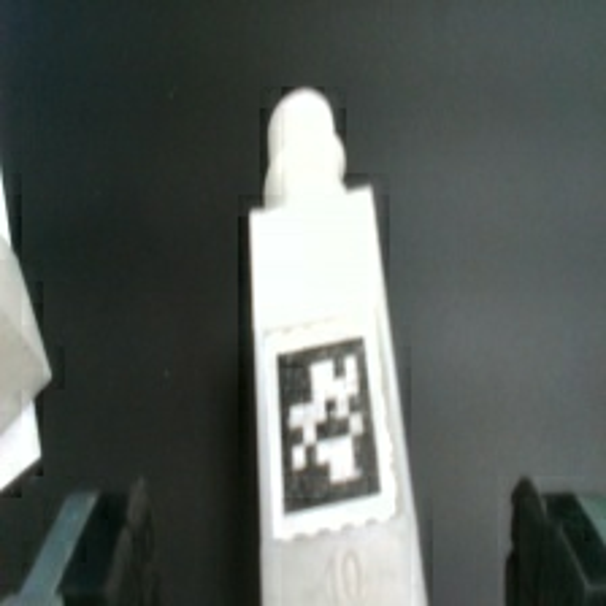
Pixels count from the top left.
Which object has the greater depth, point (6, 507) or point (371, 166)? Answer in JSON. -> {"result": "point (371, 166)"}
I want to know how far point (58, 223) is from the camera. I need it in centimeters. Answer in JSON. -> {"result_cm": 14.2}
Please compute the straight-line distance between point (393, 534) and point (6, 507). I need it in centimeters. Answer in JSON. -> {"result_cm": 10.4}
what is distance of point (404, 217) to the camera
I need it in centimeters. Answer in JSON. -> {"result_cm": 13.9}
